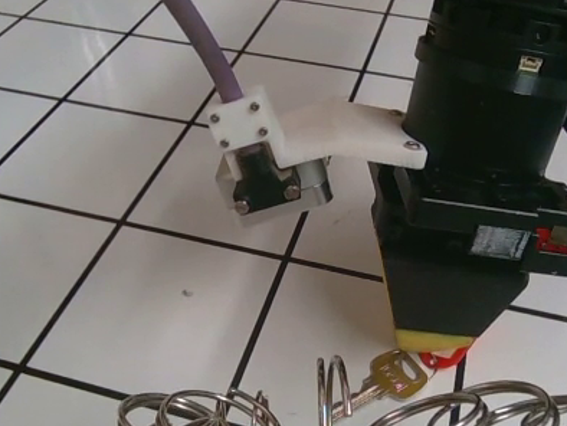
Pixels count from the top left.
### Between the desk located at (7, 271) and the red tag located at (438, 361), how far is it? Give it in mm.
Approx. 230 mm.

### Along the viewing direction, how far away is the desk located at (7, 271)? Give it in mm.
Approx. 313 mm.

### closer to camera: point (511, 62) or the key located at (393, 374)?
Point (511, 62).

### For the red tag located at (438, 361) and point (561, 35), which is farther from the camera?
The red tag located at (438, 361).

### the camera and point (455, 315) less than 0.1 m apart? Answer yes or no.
No.

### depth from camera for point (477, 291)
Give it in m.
Approx. 0.21 m.

